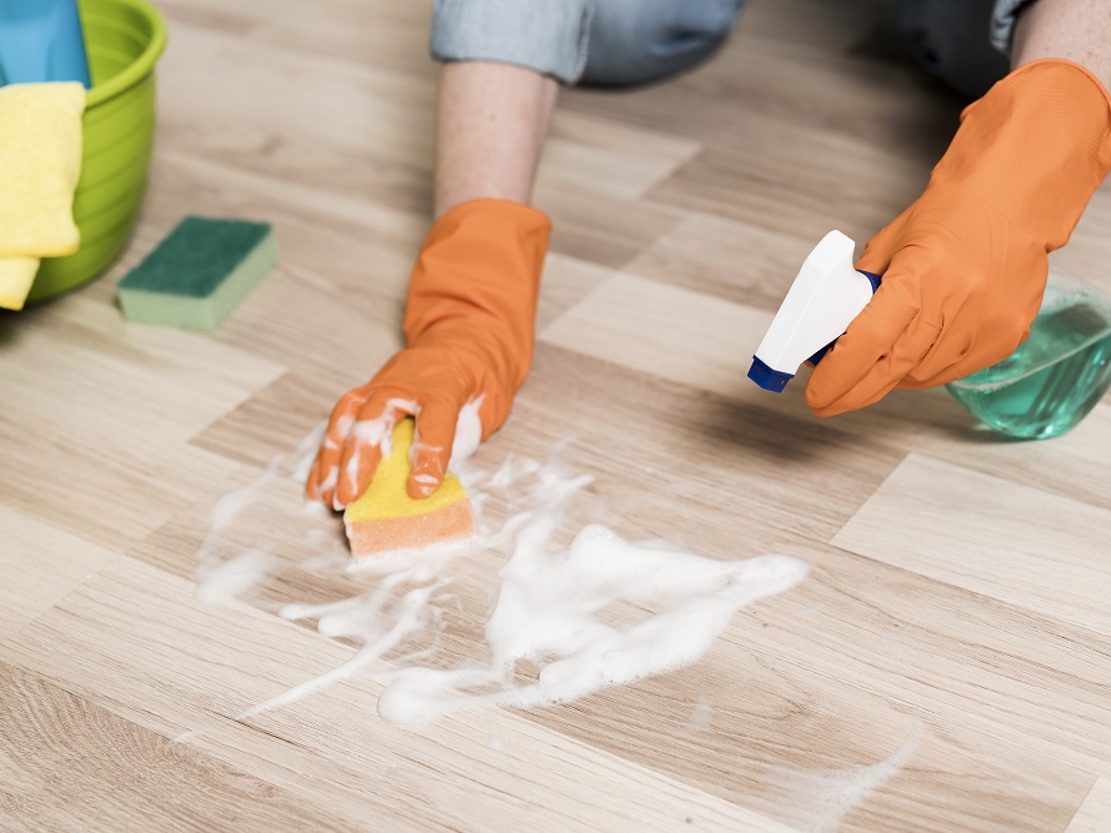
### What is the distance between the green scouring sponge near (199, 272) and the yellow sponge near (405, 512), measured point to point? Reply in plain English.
Around 30.1 cm.

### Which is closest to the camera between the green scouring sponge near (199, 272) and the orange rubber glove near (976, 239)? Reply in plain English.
The orange rubber glove sits closer.

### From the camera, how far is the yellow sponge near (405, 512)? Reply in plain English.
114.6 cm or so.

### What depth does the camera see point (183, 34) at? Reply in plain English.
Looks like 180.5 cm.

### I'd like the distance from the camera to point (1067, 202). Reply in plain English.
About 114.4 cm from the camera.

